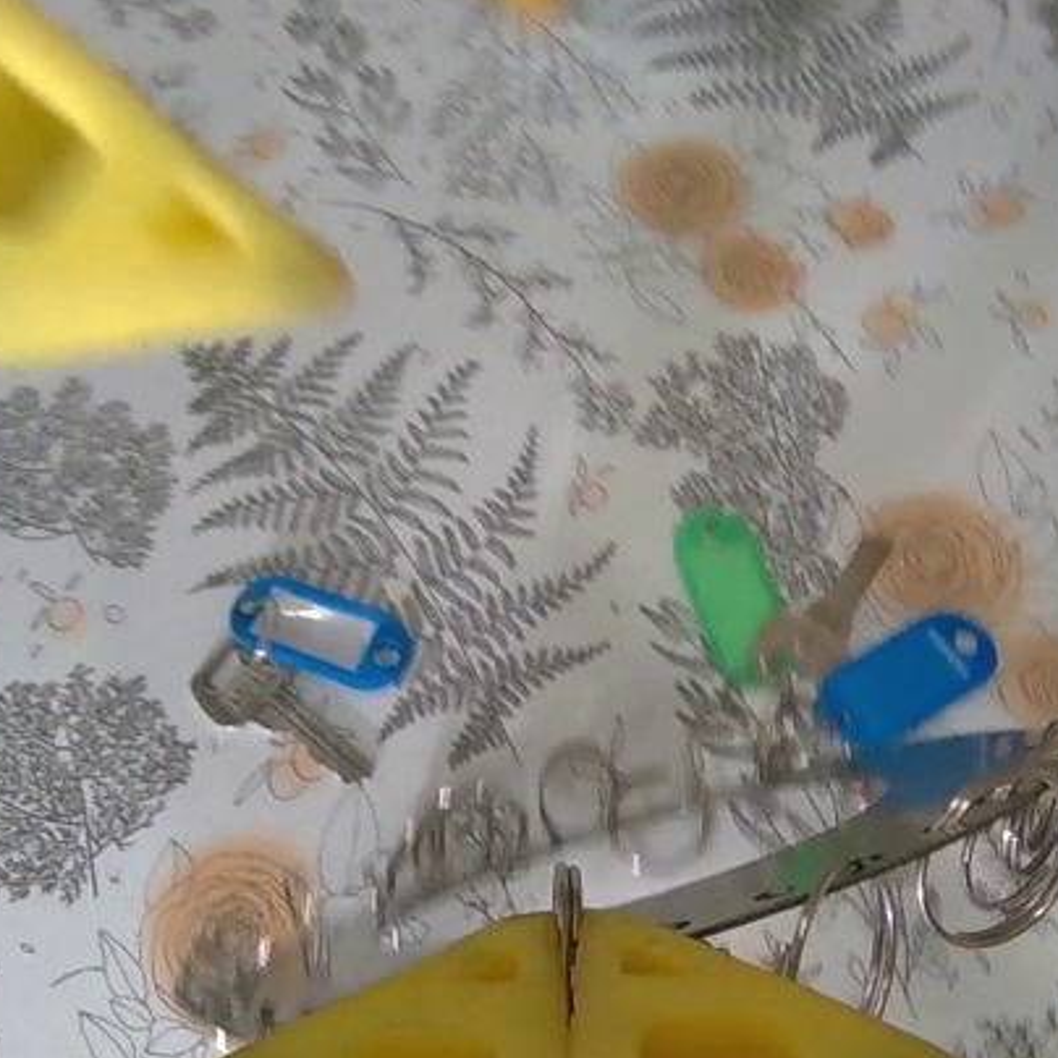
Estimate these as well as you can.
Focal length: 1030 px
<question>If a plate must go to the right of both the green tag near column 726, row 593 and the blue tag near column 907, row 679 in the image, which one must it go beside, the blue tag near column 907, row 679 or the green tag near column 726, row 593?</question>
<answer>The blue tag.</answer>
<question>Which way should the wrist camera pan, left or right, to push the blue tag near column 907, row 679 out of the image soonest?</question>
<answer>Left.</answer>
